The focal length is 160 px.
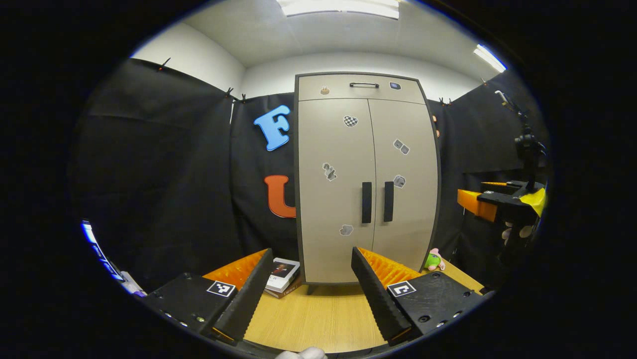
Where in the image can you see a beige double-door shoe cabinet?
[366,170]

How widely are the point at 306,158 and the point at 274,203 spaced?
580 millimetres

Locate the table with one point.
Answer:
[318,319]

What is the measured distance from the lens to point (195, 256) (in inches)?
23.32

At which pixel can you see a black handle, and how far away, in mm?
(364, 85), 473 mm

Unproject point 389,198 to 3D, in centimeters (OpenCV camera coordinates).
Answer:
(23.0, 5.7, 46.7)

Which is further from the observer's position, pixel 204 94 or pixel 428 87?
pixel 428 87

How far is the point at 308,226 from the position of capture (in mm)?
507

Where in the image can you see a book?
(282, 275)

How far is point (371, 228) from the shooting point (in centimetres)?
48.5

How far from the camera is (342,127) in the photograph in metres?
0.481

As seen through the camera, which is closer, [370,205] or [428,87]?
[370,205]

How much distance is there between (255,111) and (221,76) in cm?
84.2

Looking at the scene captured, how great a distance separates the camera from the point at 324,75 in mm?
488

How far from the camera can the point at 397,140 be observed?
0.470m

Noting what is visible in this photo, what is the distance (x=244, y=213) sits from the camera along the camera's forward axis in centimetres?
96.4

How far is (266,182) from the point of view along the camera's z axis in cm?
96.8

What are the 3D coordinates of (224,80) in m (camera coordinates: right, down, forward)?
(-0.951, -1.189, 1.111)

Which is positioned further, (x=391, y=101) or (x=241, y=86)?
(x=241, y=86)

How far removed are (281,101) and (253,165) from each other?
1.797 feet

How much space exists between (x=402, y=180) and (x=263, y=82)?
173.9cm
